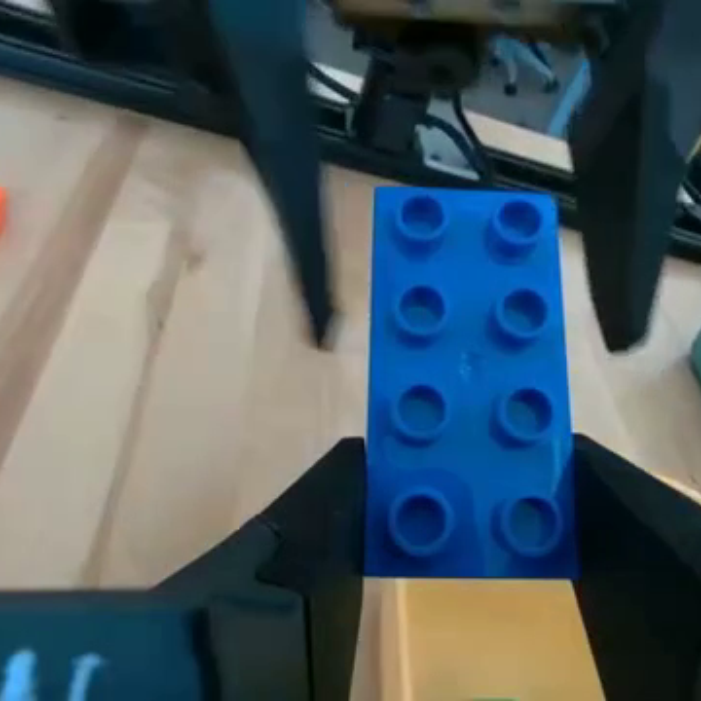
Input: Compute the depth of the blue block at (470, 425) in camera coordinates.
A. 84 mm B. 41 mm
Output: A
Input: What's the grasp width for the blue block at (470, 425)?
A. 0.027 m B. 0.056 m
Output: A
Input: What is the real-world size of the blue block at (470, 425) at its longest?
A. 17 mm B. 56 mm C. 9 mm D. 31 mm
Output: B
